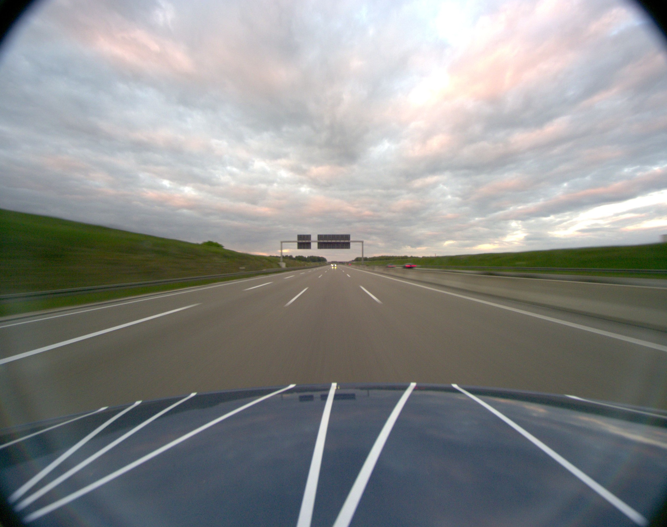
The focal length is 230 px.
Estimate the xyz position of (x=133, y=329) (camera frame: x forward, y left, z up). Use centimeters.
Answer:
(647, 557, -175)

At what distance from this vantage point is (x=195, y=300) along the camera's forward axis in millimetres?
11751

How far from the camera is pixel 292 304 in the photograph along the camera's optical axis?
979 cm

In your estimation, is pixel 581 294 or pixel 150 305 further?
pixel 150 305

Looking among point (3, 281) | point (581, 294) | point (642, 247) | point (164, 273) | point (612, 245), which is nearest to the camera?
point (581, 294)

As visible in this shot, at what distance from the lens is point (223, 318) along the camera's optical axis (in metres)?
7.47

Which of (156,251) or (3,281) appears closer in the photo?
(3,281)

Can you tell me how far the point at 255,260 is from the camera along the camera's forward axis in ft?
162

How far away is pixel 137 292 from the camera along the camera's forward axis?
15113mm

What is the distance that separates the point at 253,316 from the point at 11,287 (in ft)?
41.1

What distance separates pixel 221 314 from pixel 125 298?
863 cm

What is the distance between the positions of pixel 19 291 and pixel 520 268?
44.1 meters

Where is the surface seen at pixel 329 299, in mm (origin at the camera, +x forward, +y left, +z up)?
(10899, 253, -1544)

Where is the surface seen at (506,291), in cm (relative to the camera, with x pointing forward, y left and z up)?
(917, -671, -100)

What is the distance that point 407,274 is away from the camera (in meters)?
21.9

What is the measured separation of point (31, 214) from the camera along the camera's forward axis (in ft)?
85.8

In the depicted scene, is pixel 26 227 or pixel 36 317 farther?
pixel 26 227

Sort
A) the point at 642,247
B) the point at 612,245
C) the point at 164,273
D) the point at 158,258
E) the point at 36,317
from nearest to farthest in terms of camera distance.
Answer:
1. the point at 36,317
2. the point at 164,273
3. the point at 158,258
4. the point at 642,247
5. the point at 612,245

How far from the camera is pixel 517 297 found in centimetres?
847

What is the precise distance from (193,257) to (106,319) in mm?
22357

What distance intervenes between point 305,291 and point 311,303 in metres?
4.30

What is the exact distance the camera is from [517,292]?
854 cm

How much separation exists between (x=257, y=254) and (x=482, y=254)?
51643mm
